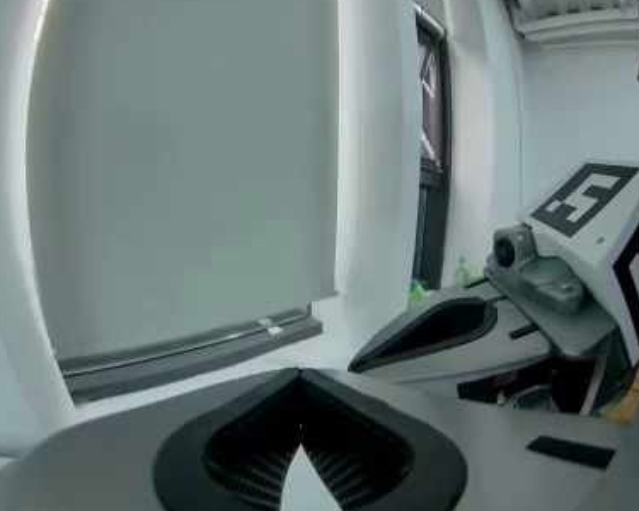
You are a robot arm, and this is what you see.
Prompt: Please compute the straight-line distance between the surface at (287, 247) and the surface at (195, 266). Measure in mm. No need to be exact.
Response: 238 mm

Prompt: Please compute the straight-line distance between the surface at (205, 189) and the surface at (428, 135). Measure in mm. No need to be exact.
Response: 1231 mm

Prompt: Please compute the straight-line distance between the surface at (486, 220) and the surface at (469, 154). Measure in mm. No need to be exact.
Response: 345 mm

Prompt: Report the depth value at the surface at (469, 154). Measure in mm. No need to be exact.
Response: 1165 mm

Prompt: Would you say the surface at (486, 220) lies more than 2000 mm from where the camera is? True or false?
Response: False

